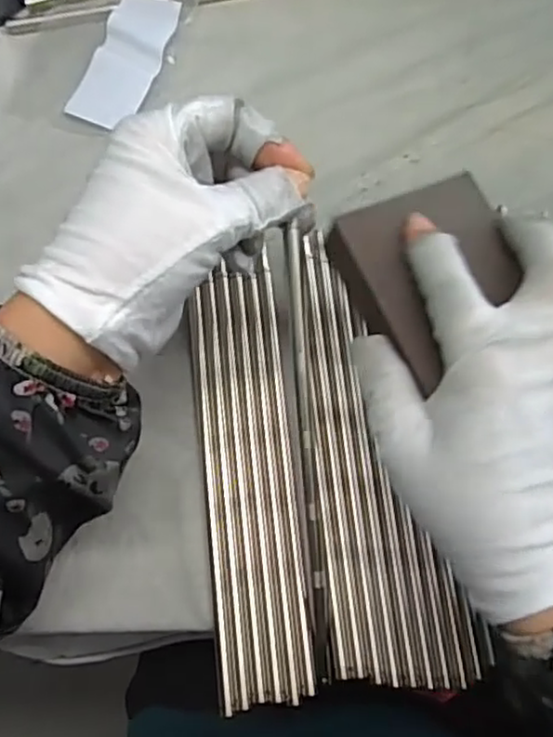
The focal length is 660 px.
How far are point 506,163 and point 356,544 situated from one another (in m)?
0.236

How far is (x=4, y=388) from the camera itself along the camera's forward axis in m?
0.225

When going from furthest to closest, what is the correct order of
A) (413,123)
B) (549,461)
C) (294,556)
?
(413,123) > (294,556) > (549,461)

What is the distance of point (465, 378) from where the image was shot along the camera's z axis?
0.229 meters

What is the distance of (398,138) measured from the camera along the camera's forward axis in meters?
0.397

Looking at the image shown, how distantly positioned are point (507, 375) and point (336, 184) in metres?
0.200

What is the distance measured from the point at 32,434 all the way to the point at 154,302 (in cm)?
6.3

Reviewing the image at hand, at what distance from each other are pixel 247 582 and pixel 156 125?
20.9 centimetres

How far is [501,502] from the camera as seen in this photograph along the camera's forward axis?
225 mm

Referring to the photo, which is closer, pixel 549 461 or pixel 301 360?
pixel 549 461

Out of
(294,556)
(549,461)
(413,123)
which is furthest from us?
(413,123)

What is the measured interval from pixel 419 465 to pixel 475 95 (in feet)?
0.878

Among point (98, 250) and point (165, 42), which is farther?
point (165, 42)

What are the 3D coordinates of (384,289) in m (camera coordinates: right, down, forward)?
(0.043, -0.030, 0.262)

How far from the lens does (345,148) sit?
0.396 meters

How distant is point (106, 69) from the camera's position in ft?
1.358

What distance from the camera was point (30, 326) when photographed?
0.232 m

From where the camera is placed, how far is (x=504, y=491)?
0.224m

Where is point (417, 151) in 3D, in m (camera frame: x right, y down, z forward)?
(0.084, -0.126, 0.393)

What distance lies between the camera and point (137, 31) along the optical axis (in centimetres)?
41.9

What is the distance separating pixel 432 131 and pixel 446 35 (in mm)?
72

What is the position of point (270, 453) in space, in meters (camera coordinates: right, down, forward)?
(-0.002, 0.045, 0.339)

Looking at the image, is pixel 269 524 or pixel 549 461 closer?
pixel 549 461
